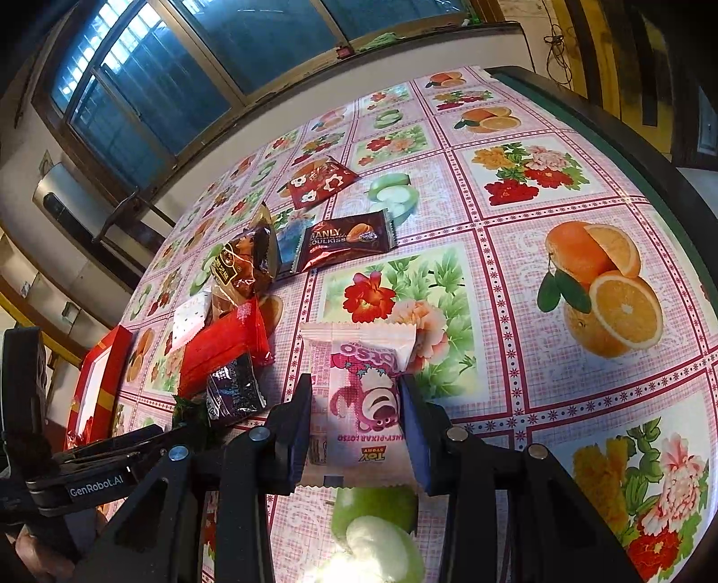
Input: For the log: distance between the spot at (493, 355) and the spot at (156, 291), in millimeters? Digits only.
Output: 510
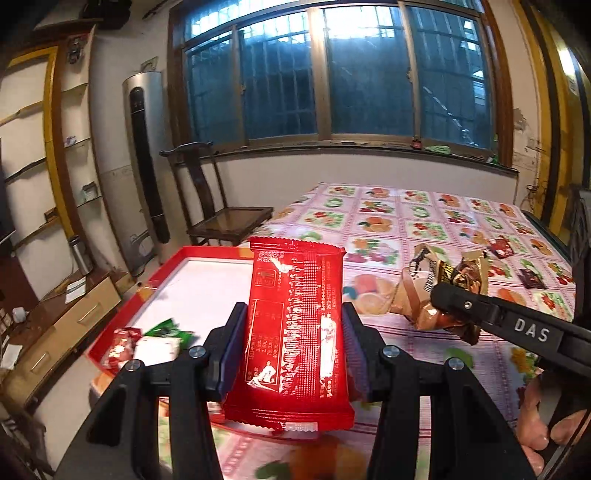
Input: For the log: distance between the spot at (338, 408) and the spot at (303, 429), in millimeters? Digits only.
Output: 19
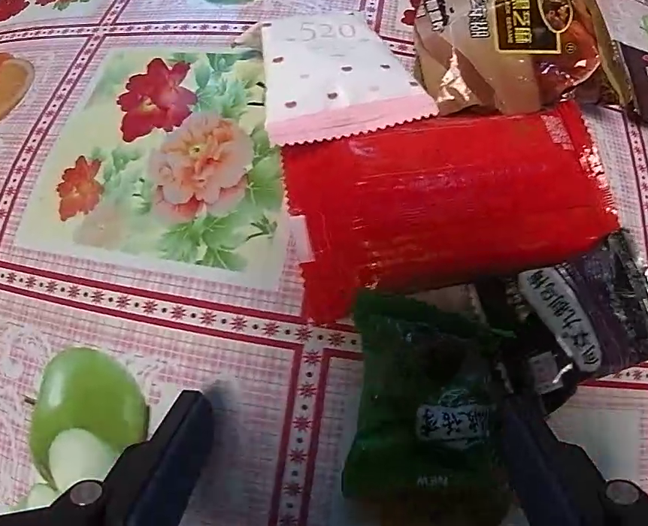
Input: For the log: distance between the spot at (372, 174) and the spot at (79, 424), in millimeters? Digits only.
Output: 115
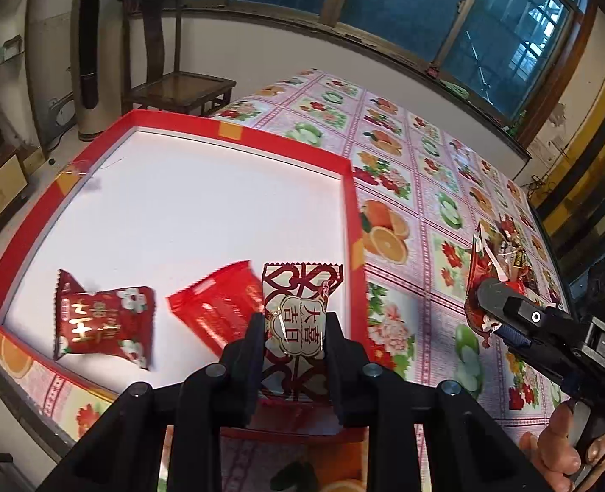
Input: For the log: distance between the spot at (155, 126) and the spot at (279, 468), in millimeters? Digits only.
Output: 336
